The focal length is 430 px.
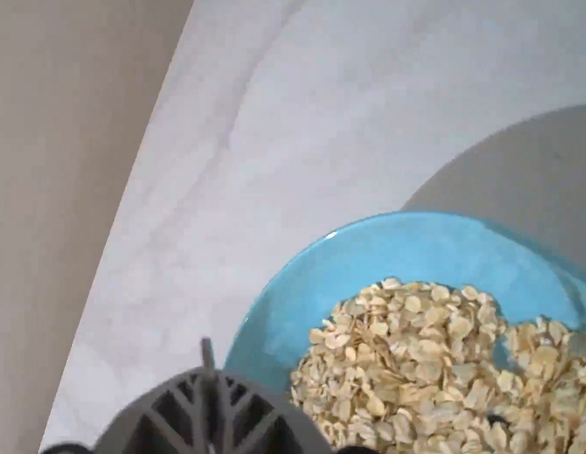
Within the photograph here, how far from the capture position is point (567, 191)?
16.2 cm

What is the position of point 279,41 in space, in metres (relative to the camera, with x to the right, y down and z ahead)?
(-0.010, -0.169, 0.387)

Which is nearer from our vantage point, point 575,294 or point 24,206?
point 575,294

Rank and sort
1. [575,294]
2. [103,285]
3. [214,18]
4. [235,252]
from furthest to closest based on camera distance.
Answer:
[103,285], [214,18], [235,252], [575,294]

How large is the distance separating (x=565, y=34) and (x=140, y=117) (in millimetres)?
761

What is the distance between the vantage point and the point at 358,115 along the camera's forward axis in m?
0.274

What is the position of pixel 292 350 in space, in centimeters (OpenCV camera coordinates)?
(0.1, 6.5, 22.1)

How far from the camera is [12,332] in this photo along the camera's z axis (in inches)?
31.64

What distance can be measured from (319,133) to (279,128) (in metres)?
0.053

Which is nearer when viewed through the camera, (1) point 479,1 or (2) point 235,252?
(1) point 479,1

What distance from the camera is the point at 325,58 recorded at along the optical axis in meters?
0.319

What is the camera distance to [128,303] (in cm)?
53.1

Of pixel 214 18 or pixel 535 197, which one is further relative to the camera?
pixel 214 18

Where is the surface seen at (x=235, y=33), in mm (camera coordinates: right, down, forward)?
(-61, -222, 477)

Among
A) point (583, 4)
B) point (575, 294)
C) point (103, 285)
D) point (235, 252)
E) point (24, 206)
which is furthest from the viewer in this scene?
point (24, 206)

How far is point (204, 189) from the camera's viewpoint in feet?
1.405

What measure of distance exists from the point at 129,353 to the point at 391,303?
399 mm

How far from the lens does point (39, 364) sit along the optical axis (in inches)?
33.88

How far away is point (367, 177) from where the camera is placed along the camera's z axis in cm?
25.1

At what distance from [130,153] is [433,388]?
2.573 feet

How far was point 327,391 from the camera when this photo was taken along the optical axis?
19.8cm

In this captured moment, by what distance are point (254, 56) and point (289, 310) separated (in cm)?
29.7

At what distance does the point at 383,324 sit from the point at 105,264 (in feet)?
1.994
